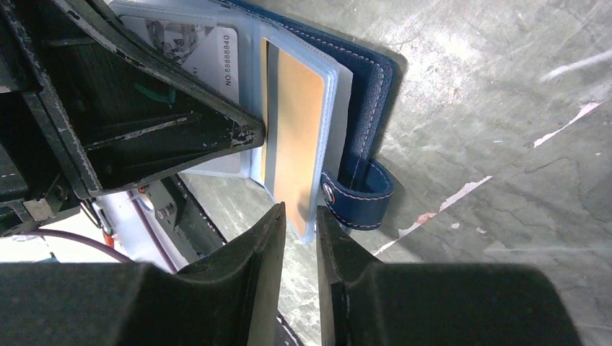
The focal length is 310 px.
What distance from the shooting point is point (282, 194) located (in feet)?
0.567

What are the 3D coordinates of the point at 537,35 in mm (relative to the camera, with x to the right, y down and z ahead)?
(60, -36, 82)

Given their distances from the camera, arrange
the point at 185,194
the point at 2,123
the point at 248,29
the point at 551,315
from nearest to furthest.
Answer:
the point at 551,315 < the point at 2,123 < the point at 248,29 < the point at 185,194

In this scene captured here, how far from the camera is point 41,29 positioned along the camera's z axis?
0.355 ft

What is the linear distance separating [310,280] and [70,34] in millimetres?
180

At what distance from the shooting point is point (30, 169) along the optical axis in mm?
115

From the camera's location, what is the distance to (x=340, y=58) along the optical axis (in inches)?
4.84

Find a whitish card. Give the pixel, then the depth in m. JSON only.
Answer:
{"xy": [213, 50], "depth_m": 0.152}

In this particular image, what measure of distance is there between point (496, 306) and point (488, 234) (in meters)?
0.095

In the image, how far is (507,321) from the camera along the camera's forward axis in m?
0.029

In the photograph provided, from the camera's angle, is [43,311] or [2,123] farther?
[2,123]

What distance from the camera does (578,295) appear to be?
100 mm

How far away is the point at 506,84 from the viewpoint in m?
0.091

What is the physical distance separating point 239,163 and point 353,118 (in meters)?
0.090

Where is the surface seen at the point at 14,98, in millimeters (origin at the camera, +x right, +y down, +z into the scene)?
(-107, -26, 112)

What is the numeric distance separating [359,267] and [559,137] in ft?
0.223

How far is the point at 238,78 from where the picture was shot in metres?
0.159

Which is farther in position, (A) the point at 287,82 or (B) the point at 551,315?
(A) the point at 287,82
